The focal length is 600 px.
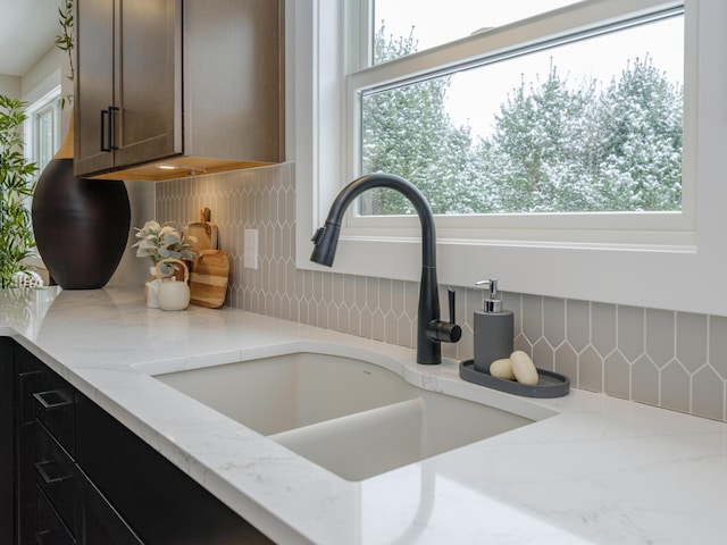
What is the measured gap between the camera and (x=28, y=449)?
1638mm

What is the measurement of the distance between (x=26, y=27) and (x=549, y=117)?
186 inches

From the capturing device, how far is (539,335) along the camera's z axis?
1.13 m

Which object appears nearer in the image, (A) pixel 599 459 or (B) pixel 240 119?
(A) pixel 599 459

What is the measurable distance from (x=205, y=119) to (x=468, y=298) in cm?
93

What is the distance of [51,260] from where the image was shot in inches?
101

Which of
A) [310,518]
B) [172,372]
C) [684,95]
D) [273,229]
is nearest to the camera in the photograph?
[310,518]

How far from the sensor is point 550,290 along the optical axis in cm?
109

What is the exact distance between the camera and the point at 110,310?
80.1 inches

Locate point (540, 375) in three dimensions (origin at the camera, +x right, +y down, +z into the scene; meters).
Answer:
(0.32, 0.19, 1.09)

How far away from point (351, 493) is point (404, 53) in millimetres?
1248

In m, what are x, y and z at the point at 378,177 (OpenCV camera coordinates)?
(0.03, -0.19, 1.21)

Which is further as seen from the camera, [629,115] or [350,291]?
[350,291]

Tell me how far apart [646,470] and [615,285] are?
361mm

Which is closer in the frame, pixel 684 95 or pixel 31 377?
pixel 684 95

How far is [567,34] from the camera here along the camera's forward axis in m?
1.18

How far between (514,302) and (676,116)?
429 millimetres

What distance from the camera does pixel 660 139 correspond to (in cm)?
105

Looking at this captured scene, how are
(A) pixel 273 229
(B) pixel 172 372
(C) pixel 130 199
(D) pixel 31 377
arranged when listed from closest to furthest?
(B) pixel 172 372 → (D) pixel 31 377 → (A) pixel 273 229 → (C) pixel 130 199

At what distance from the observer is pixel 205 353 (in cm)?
137

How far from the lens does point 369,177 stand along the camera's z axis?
3.95 ft

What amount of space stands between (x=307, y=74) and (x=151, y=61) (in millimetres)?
474

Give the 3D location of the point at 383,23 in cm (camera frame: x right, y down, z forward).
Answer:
(5, -68, 165)
